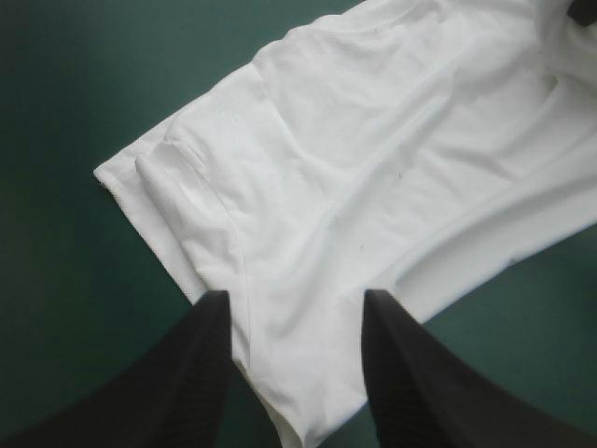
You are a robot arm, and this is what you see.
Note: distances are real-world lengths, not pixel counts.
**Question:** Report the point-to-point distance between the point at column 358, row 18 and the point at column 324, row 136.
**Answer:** 14.6 cm

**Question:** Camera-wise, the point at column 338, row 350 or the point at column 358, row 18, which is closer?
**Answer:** The point at column 338, row 350

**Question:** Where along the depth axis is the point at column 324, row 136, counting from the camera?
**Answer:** 43.5 cm

